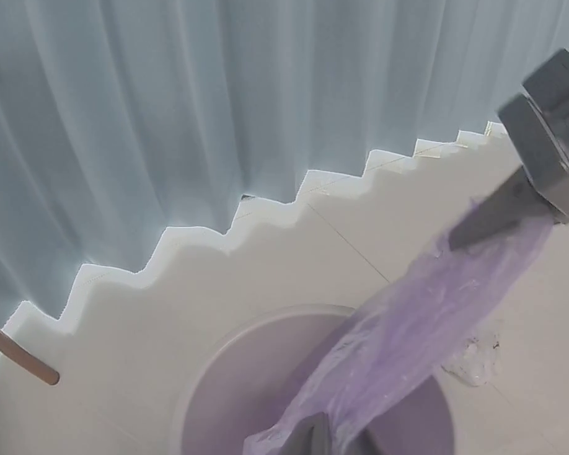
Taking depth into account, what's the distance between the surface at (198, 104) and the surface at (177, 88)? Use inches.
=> 1.6 in
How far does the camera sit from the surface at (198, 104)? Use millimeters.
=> 488 mm
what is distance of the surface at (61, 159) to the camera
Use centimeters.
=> 45.2 cm
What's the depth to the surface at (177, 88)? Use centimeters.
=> 47.7 cm
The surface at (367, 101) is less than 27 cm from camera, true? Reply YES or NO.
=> NO
